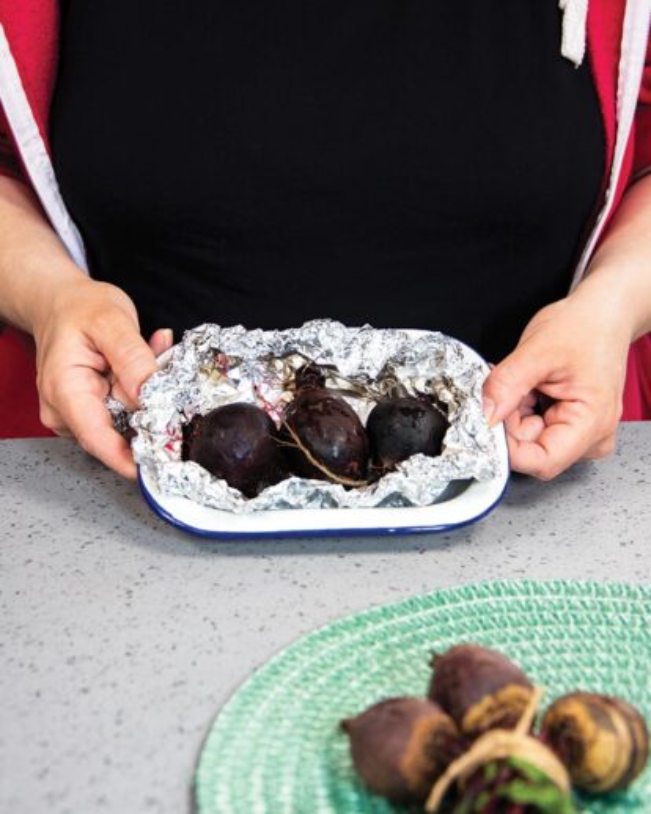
Give an estimate of the distance between the white enamel tray with blue rim at (337, 520) and the crumpled foil at (268, 388). Answer in inches. Reply in plain English. The white enamel tray with blue rim at (337, 520) and the crumpled foil at (268, 388) are 5.2 in apart.
Judging by the image, how wide do you think the dark red beetroot at (403, 747) is, in inches? Reply in plain English. A gripper closing on the dark red beetroot at (403, 747) needs an opening of about 1.7 in.
What's the real length of the crumpled foil, longest dimension, in inches? Reply in plain English. The overall length of the crumpled foil works out to 7.9 in.
Which is closer: the white enamel tray with blue rim at (337, 520), the dark red beetroot at (403, 747)? Reply in plain English. Of the white enamel tray with blue rim at (337, 520) and the dark red beetroot at (403, 747), the shallower in depth is the dark red beetroot.
